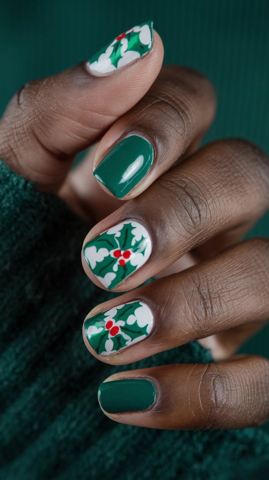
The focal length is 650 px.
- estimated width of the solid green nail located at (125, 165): 0.8 centimetres
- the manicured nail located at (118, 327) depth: 12.5 centimetres
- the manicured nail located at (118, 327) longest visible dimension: 1.3 centimetres
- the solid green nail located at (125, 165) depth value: 12.2 centimetres
